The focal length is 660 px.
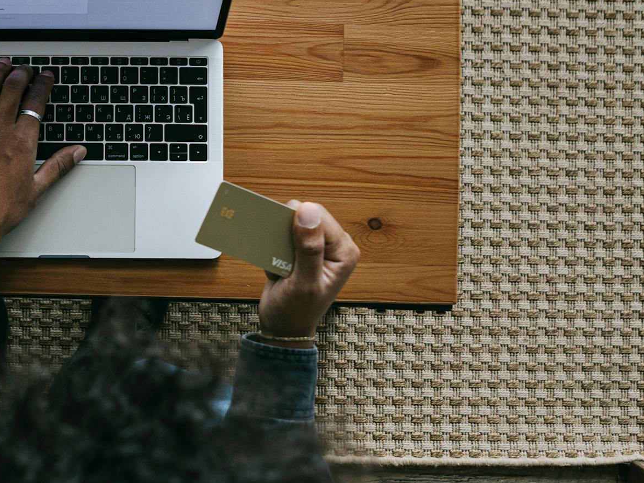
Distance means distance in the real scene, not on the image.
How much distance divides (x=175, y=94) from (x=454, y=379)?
0.70 meters

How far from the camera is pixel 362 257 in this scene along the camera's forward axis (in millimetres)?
726

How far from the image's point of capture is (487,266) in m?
1.15

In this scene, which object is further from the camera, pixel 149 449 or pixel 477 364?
pixel 477 364

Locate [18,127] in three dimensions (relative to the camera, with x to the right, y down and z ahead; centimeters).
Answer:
(-31, -12, 69)

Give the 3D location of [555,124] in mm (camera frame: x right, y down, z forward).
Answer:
(408, -205, 1162)

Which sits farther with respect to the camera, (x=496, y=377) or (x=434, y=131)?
(x=496, y=377)

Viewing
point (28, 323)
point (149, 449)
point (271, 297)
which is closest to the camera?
point (149, 449)

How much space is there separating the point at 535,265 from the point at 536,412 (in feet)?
0.84

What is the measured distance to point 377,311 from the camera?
3.70ft

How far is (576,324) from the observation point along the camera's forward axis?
1.15 m

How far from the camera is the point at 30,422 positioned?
439 mm

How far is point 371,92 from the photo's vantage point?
0.74 meters

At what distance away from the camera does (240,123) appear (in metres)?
0.73

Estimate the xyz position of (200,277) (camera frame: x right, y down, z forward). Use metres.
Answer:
(-0.13, 0.04, 0.72)

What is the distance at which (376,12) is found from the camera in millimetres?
746

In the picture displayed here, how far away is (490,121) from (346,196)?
1.72 feet

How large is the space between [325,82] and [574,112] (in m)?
0.61

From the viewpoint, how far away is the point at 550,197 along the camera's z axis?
3.79 feet

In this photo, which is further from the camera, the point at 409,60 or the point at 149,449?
the point at 409,60

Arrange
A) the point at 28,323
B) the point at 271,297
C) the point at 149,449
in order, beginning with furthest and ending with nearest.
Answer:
the point at 28,323
the point at 271,297
the point at 149,449

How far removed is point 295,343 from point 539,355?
0.65 m

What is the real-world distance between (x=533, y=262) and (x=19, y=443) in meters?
0.92
